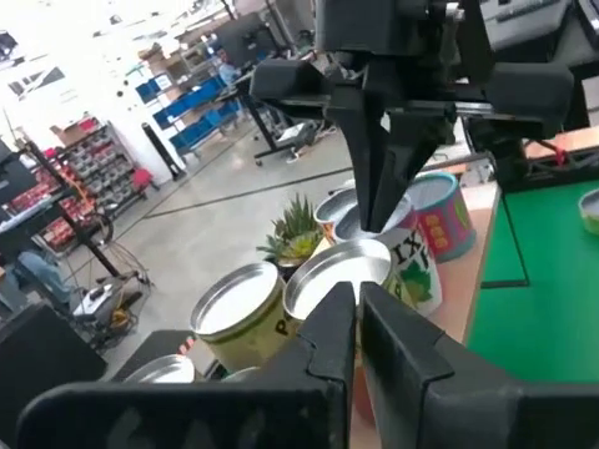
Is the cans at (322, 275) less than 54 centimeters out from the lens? Yes
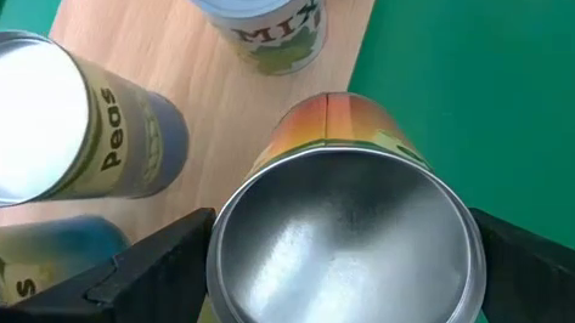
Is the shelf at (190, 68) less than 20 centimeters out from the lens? No
